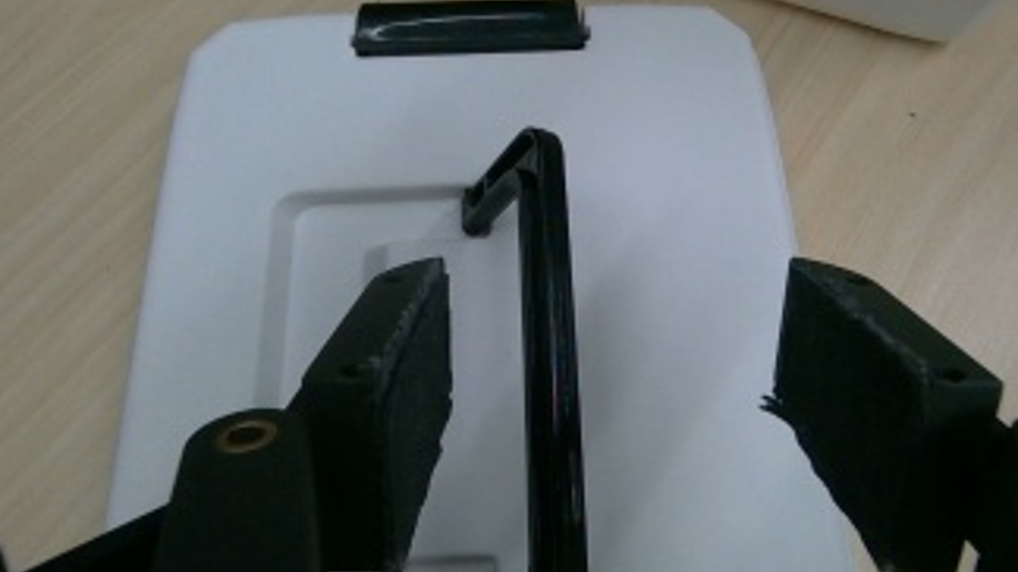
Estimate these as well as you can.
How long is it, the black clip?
Best guess, 6.7 centimeters.

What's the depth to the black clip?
Maybe 20.2 centimeters.

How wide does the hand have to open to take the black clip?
It measures about 1.5 centimeters.

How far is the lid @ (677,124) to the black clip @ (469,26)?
Estimated: 6.8 centimeters.

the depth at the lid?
Approximately 19.6 centimeters.

